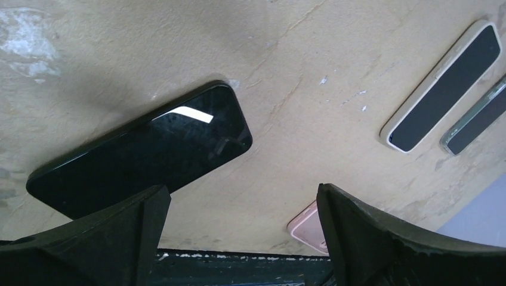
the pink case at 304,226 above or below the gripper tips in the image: below
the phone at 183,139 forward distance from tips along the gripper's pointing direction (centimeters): 4.7
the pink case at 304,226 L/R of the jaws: right
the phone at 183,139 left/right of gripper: left
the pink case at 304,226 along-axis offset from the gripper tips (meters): 0.077
